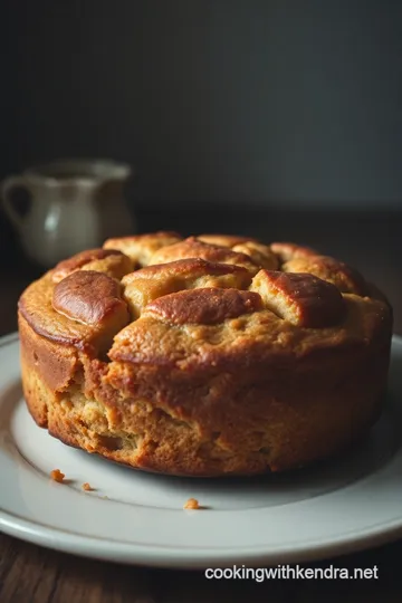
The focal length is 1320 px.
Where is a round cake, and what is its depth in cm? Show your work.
Position in the image: (206, 353)
Edge pixels: (21, 346), (386, 360)
Apparent size = sqrt((386 - 21)^2 + (360 - 346)^2) = 365 px
True size: about 19.7 cm
Depth = focal length * true size / apparent size = 1320 * 19.7 / 365 = 71.2 cm
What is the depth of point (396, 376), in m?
0.851
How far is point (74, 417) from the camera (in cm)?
72.2
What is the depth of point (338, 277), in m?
0.784
